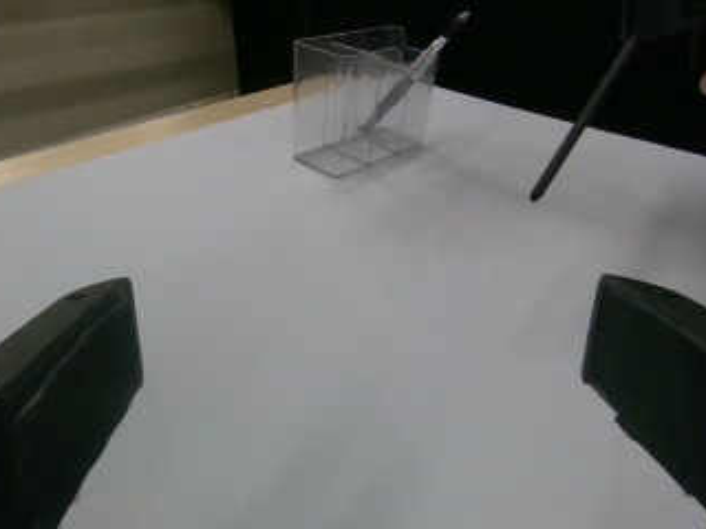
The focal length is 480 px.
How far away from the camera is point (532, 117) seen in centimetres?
57.7

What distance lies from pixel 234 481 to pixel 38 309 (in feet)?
0.506

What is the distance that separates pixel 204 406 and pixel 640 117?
2.884 ft

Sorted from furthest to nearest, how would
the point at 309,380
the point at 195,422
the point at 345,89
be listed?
1. the point at 345,89
2. the point at 309,380
3. the point at 195,422

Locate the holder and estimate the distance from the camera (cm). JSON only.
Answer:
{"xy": [365, 104], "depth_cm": 38.7}

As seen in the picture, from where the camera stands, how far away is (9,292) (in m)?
0.258

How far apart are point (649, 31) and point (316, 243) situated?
21.2 centimetres

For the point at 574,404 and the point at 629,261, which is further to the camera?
the point at 629,261

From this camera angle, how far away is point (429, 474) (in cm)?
20.1

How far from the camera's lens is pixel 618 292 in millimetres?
89

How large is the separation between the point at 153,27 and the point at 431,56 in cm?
140.5

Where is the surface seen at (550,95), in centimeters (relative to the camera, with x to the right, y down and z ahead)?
(37.5, -32.3, 94.5)

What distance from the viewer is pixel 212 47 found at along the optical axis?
1.693 m

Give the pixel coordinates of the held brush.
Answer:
(581,122)

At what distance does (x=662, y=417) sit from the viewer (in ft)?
0.260

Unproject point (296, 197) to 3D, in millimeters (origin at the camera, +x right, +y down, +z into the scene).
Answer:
(-45, -53, 377)

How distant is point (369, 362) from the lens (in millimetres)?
247

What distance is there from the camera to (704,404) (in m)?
0.073

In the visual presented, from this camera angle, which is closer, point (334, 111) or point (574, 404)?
point (574, 404)
